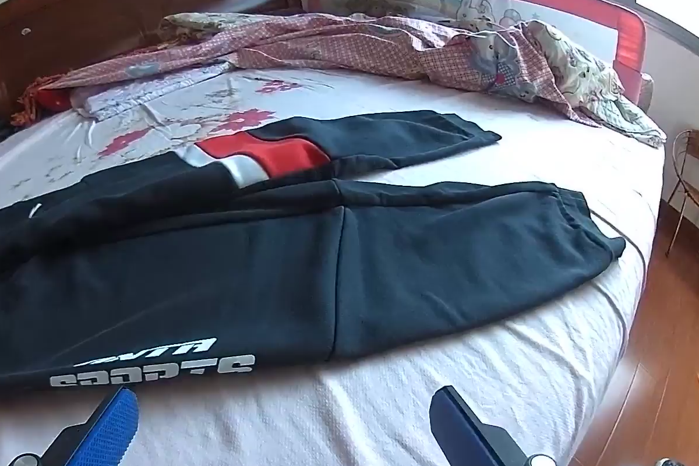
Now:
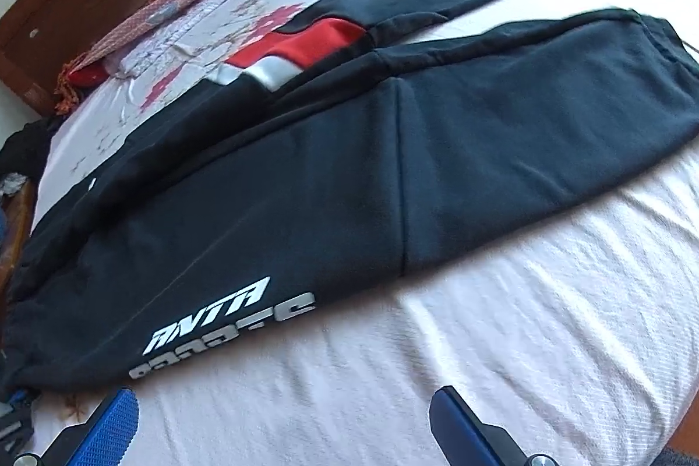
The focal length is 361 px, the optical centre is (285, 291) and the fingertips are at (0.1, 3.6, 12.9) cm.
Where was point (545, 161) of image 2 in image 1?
[450, 295]
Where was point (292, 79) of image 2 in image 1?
[259, 182]
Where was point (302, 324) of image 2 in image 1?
[236, 384]
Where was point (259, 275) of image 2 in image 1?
[206, 335]
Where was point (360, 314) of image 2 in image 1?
[287, 384]
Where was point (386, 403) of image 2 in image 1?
[306, 456]
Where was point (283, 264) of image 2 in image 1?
[229, 331]
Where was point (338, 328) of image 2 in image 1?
[268, 392]
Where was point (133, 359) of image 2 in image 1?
[60, 368]
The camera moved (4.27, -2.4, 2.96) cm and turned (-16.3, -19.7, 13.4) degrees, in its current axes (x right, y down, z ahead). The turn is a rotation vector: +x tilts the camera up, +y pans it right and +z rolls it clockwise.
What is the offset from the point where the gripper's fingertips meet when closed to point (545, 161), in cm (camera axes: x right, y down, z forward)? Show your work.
Match in image 1: (450, 295)
Lens distortion: too large to triangulate
Estimated depth: about 14.5 cm
Right of the camera: about 13.8 cm
Down from the camera: about -6.9 cm
Offset = (right, down, depth) - fingertips = (13.8, -6.9, 14.5) - (0.1, 3.6, 12.9) = (13.7, -10.5, 1.6) cm
Between the fingers? no
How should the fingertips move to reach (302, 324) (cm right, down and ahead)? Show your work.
Match in image 1: (236, 384)
Lens distortion: small
With the camera's turn undone = (236, 384) rotated by (16.3, 19.7, -13.4) degrees = (372, 274)
Shift in x = 372 - 302 = 70 px
Pixels from centre = 372 - 285 = 87 px
Depth = (focal length * move right - pixels from centre * move ahead) / shift = (361 * 4.27 - 87 * 2.96) / 70 = (1541.47 - 257.52) / 70 = 1283.95 / 70 = 18.3 cm
Right of the camera = (x - centre x) * depth / focal length = (302 - 285) * 18.3 / 361 = 0.9 cm
Down from the camera = (y - centre y) * depth / focal length = (324 - 291) * 18.3 / 361 = 1.7 cm
Offset = (right, down, depth) - fingertips = (0.9, 1.7, 18.3) - (0.1, 3.6, 12.9) = (0.8, -1.9, 5.4) cm
Between the fingers? no
